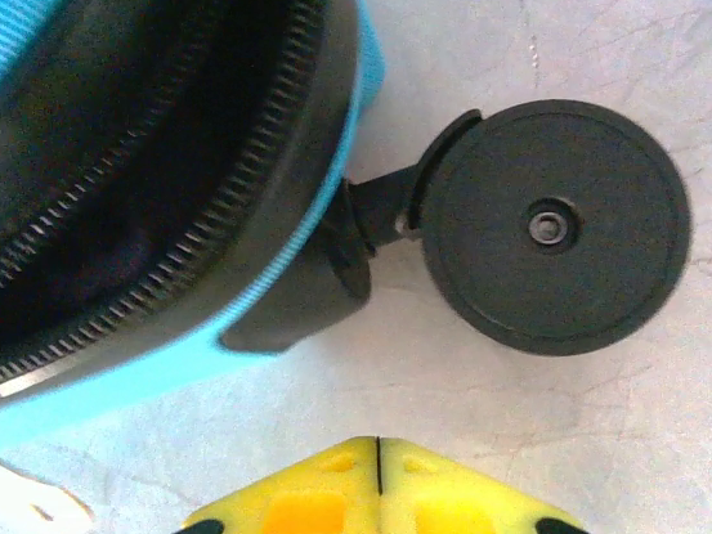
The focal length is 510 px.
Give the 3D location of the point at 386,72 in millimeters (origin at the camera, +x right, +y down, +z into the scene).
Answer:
(11, -70, 182)

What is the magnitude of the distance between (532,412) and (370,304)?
59 millimetres

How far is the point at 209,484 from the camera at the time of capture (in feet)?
0.557

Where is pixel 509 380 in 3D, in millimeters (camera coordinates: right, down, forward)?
(45, 33, 146)

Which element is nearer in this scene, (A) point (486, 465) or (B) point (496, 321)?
(B) point (496, 321)

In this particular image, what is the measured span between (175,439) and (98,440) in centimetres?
3.4

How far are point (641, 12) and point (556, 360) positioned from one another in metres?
0.113

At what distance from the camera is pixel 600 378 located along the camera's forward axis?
13.8 cm

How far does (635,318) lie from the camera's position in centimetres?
10.1

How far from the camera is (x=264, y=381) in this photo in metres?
0.171

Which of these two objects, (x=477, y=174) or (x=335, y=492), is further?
(x=477, y=174)

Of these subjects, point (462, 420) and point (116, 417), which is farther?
point (116, 417)

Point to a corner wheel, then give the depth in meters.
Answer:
(551, 229), 0.109 meters

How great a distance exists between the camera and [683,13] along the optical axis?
15.3cm

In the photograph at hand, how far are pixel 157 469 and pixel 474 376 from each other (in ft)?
0.377

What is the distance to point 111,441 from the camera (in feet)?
0.609

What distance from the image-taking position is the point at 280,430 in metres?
0.166

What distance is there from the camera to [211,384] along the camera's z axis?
178 mm
